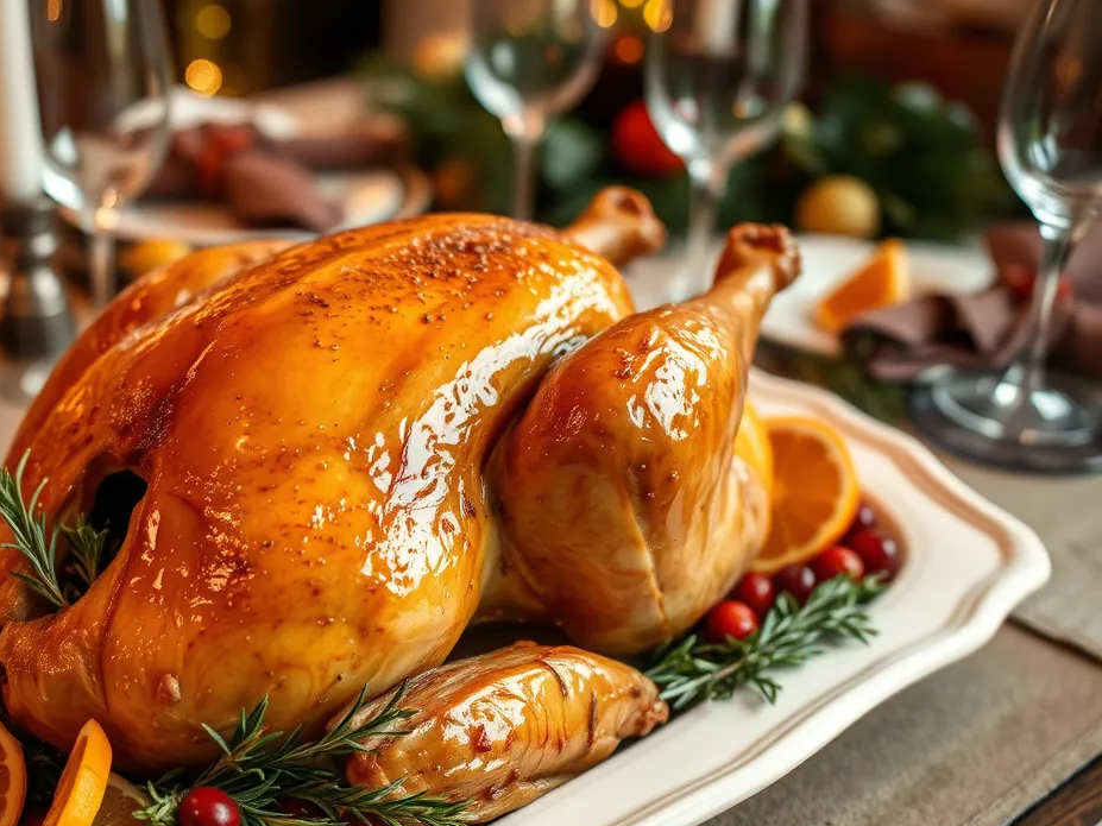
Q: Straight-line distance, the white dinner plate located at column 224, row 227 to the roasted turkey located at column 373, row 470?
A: The white dinner plate located at column 224, row 227 and the roasted turkey located at column 373, row 470 sit about 2 feet from each other.
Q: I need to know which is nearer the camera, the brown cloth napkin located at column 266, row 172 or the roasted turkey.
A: The brown cloth napkin located at column 266, row 172 and the roasted turkey differ in depth, and the closer of them is the roasted turkey.
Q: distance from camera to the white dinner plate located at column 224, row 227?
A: Looking through the camera, the white dinner plate located at column 224, row 227 is about 5 feet away.
